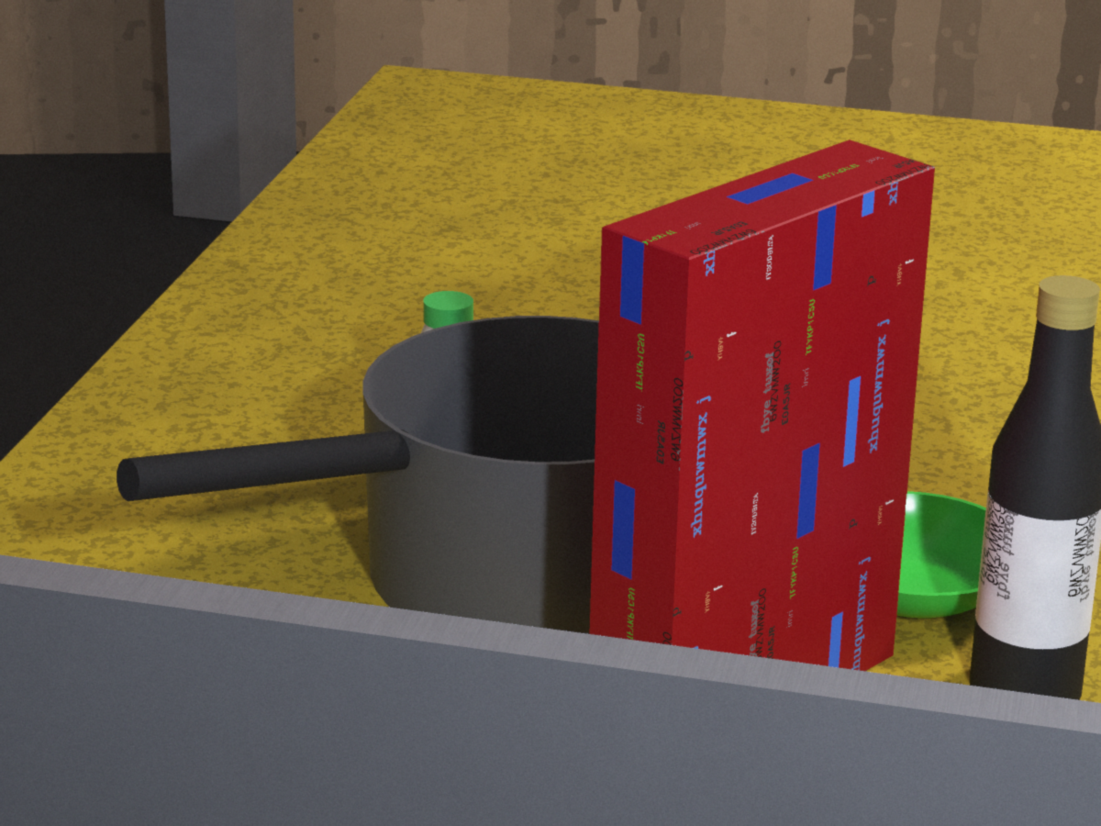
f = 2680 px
real distance the bottle @ [1044, 510] to the pot @ [446, 498] (m) = 0.3
the box @ [761, 410] camera distance (m) = 1.3
measured depth of the bottle @ [1044, 510] (m) = 1.4
deeper object, the spot at pixel [592, 351] vs the spot at pixel [775, 514] = spot at pixel [592, 351]
estimated depth of the pot @ [446, 498] (m) = 1.4
nearest pick (the spot at pixel [977, 484], the spot at pixel [78, 300]) = spot at pixel [977, 484]
